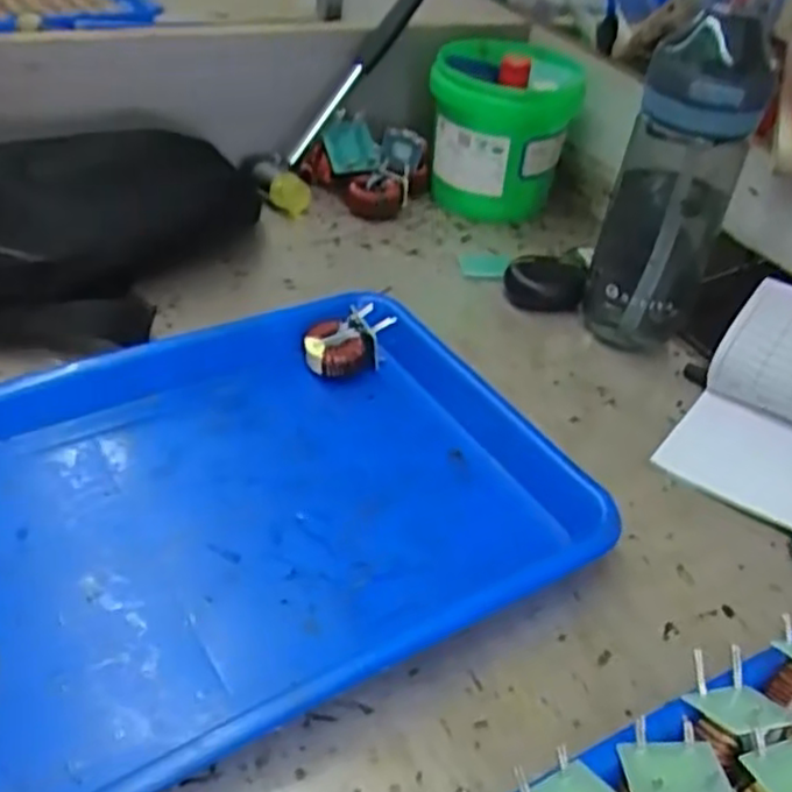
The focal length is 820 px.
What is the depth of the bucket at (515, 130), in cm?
72.5
